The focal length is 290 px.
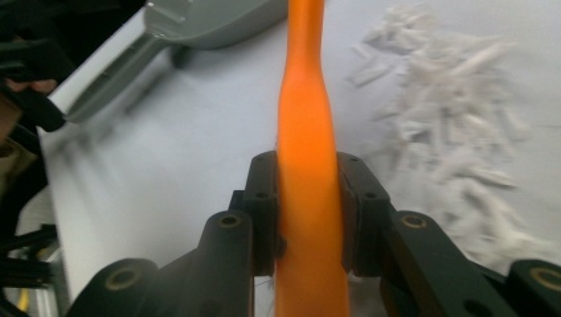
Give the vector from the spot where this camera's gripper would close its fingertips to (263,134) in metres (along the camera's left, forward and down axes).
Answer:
(0.020, 0.084, -0.023)

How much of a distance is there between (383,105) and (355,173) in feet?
0.313

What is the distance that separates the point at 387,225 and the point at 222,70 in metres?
0.211

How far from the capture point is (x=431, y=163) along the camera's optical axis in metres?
0.143

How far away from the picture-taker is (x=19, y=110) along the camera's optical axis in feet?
0.878

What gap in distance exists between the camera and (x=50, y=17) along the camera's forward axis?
9.14 inches

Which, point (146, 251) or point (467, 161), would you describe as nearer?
point (467, 161)

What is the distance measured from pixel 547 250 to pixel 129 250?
0.232m

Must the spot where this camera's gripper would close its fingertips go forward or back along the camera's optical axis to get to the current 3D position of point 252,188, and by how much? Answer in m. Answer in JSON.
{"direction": "back", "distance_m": 0.033}

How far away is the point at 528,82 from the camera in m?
0.141

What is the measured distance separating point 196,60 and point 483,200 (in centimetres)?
24.8

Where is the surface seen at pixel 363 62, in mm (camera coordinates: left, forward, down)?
(-55, 188, -63)

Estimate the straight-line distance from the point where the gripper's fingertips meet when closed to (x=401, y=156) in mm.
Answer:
68

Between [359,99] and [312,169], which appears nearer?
[312,169]

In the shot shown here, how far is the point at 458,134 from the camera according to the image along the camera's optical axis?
0.144m

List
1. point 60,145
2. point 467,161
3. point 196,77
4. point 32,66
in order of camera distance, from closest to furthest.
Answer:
1. point 467,161
2. point 32,66
3. point 196,77
4. point 60,145

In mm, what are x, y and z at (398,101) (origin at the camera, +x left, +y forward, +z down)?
(-69, 165, -33)

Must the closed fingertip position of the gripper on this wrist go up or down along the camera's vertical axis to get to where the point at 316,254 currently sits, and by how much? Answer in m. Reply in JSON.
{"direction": "down", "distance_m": 0.021}

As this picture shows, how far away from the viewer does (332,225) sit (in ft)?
0.275

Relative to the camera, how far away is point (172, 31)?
0.274 m

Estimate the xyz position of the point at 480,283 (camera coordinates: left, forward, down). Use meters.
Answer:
(-0.035, 0.050, 0.022)

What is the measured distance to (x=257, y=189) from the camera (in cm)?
7.9

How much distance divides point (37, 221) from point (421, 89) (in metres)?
1.795

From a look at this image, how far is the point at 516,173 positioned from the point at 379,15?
135 mm

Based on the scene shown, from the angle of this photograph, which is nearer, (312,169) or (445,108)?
(312,169)

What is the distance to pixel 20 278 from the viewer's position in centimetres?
123.1

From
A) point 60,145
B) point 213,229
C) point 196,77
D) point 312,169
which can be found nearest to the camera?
point 213,229
